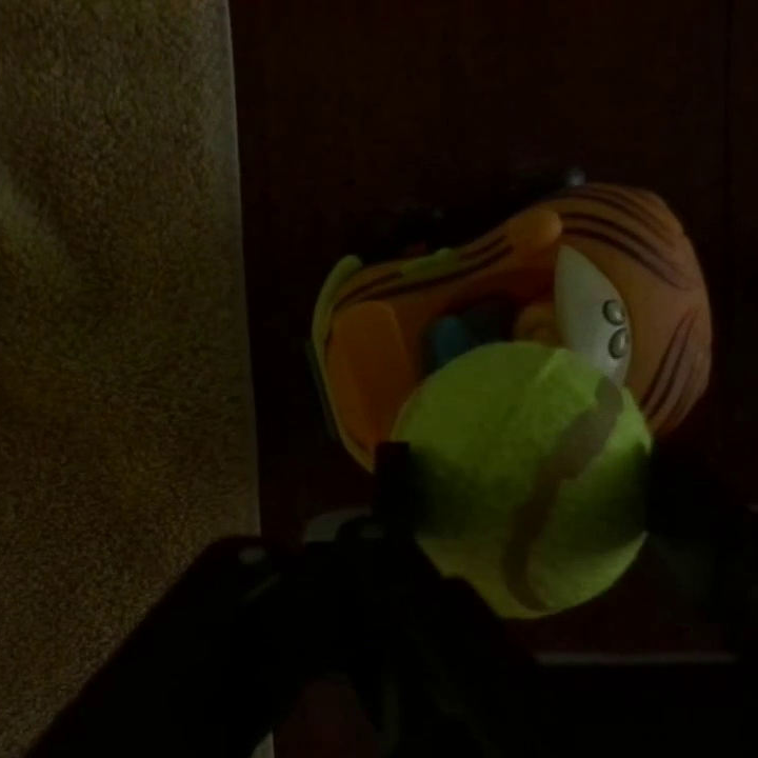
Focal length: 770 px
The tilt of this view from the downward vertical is 8 deg.
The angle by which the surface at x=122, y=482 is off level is 1 deg.
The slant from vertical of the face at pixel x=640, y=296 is 73 deg.
